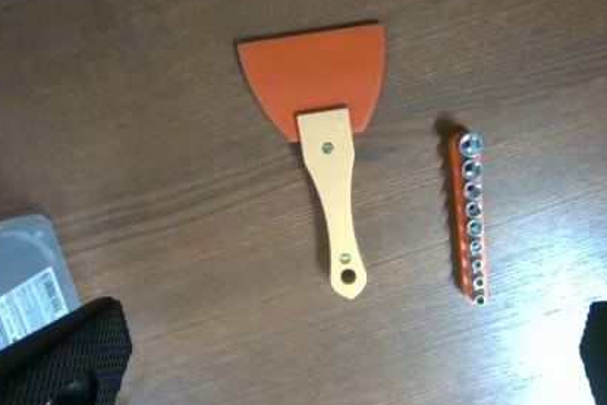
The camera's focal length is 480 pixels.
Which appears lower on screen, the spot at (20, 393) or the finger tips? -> In the shot, the spot at (20, 393) appears lower than the finger tips.
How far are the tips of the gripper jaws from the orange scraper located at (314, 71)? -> About 9.5 inches straight-line.
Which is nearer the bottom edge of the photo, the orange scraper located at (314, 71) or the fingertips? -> The fingertips are nearer the bottom of the photo than the orange scraper located at (314, 71).
